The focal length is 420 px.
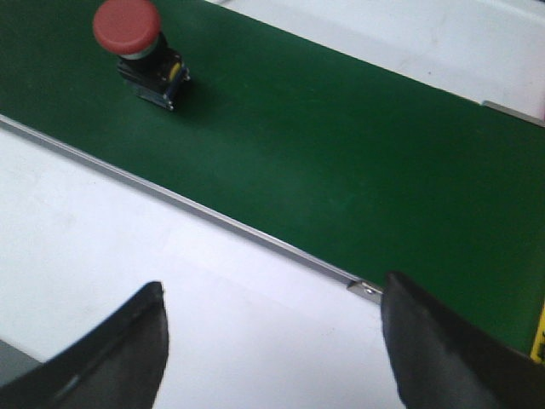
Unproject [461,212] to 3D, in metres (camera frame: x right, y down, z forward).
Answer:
(0.127, 0.012, 0.281)

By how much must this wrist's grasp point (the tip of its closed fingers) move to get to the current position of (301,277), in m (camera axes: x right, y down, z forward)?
(0.022, 0.036, 0.226)

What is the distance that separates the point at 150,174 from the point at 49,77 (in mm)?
114

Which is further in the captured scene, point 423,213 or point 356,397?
point 356,397

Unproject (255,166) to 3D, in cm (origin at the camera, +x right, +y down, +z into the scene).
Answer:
(-1.0, -2.0, 29.4)

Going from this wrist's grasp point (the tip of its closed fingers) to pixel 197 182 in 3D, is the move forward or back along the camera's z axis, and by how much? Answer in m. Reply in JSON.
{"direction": "forward", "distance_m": 0.176}

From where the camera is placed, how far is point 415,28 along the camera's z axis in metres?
0.404

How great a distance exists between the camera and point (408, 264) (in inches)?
10.79

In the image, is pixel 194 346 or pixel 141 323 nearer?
pixel 141 323

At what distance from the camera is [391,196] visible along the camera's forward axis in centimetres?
28.6

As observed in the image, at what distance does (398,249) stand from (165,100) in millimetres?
187

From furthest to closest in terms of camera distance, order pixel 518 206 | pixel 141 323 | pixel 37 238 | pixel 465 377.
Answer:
pixel 37 238 → pixel 518 206 → pixel 141 323 → pixel 465 377

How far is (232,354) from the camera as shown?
0.328 m

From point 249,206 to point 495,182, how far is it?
0.549 ft

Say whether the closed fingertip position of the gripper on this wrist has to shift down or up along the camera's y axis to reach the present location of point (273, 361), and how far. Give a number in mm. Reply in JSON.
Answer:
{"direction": "down", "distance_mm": 97}

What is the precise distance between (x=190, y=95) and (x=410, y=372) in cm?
25.8

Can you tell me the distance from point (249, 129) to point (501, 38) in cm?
26.9

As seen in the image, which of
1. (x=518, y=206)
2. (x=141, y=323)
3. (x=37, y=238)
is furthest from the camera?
(x=37, y=238)

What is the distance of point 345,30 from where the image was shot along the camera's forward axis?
15.87 inches

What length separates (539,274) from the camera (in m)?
0.270

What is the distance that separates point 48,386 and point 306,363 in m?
0.282

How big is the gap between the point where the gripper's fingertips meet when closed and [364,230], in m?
0.175

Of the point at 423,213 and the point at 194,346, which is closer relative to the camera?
the point at 423,213

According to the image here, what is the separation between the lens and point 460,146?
29.3 centimetres

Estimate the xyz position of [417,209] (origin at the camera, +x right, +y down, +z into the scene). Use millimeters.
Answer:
(99, 10, 283)

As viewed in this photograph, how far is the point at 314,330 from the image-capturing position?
0.330 meters

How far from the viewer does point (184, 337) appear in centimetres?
33.3
